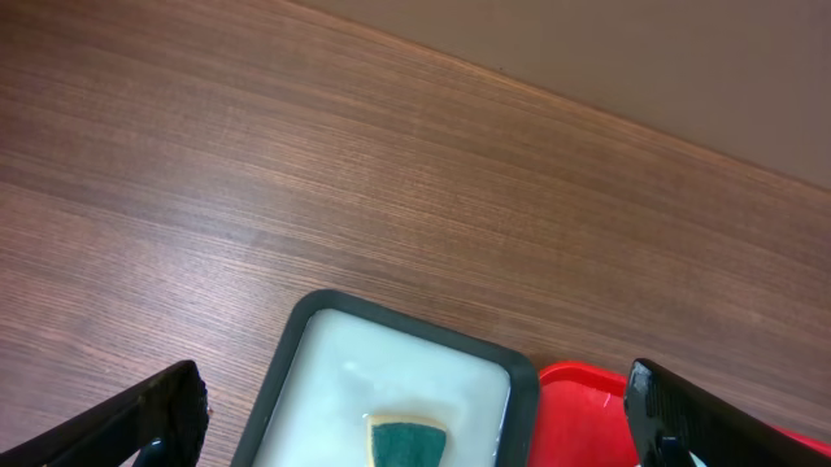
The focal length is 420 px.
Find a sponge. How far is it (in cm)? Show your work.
Position in the image: (408, 439)
Endpoints: (369, 441), (446, 441)
Apparent span = 446 - 369 = 77 px
Real span ≈ 5.3 cm
Depth = focal length · real span / apparent span = 420 · 5.3 / 77 = 28.9 cm
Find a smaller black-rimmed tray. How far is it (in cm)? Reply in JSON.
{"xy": [325, 299], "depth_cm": 33.8}
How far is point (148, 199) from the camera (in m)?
0.353
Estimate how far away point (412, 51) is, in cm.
44.0
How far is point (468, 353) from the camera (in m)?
0.340
